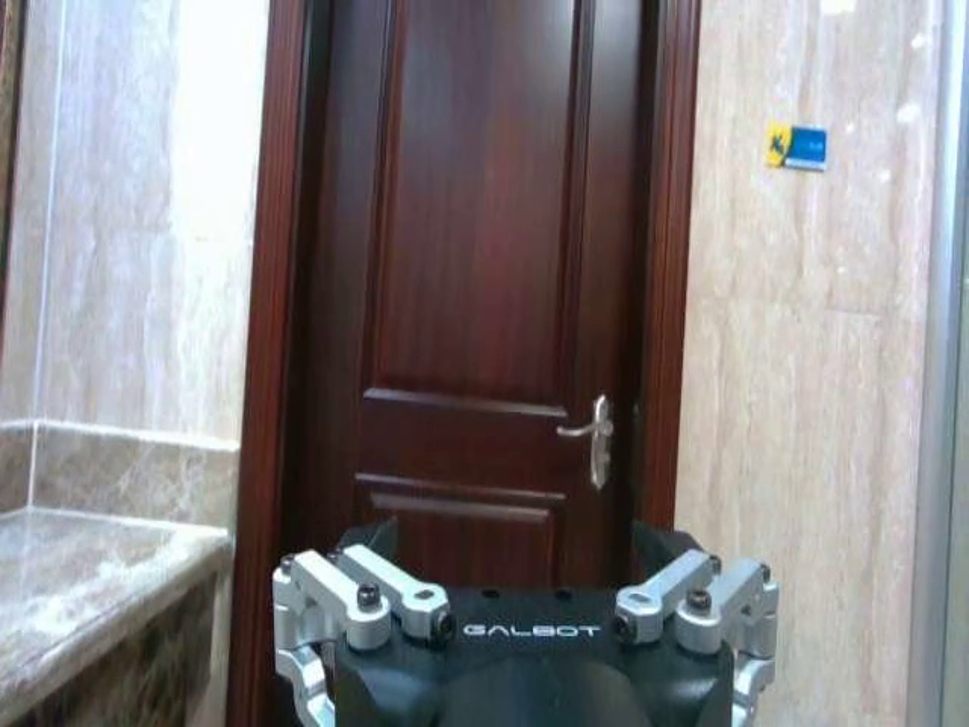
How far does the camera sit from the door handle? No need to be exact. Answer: roughly 104 cm
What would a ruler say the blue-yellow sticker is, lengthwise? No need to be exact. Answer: roughly 12 cm
